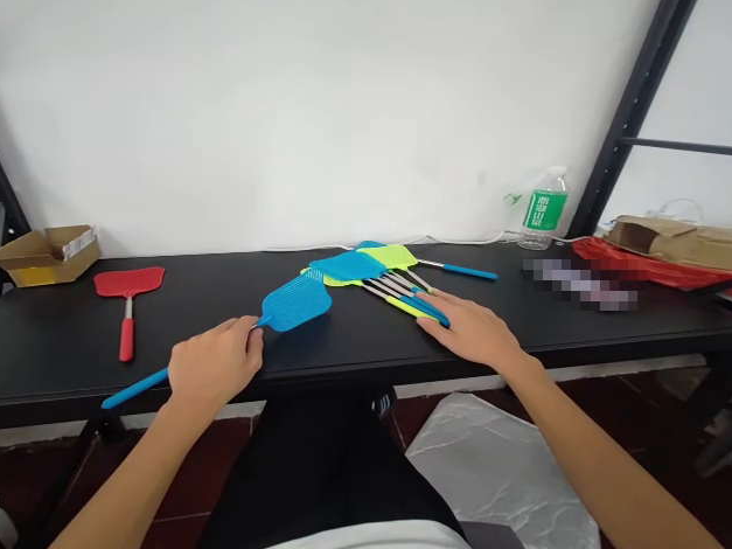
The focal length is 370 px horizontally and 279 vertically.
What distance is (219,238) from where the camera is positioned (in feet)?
2.40

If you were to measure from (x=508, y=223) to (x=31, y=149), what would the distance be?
937mm

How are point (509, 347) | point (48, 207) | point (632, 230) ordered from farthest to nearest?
1. point (632, 230)
2. point (48, 207)
3. point (509, 347)

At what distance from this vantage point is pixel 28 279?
1.916ft

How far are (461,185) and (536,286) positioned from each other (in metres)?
0.31

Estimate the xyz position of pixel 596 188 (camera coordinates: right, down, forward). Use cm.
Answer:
(50.2, -25.1, 82.2)

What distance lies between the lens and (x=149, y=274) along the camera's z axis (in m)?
0.62

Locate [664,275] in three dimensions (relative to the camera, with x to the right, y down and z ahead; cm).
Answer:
(50.9, -0.3, 68.1)

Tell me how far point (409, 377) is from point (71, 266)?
580 mm

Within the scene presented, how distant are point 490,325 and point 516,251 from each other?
43.6 centimetres

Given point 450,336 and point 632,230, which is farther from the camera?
point 632,230

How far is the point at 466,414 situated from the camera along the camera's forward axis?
1232 mm

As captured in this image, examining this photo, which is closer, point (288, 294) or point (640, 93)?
point (288, 294)

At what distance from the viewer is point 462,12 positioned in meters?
0.57

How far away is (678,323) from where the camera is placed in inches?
26.26

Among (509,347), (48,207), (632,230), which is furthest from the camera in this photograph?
(632,230)

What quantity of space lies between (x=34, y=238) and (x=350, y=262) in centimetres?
57.5

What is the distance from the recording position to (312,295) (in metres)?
0.51

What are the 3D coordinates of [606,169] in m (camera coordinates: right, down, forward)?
(0.507, -0.297, 0.790)

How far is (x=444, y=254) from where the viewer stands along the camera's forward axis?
2.841ft

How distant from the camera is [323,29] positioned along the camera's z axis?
1.816 feet

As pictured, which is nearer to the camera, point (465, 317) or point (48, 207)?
point (465, 317)

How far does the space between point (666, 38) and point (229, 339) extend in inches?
36.83
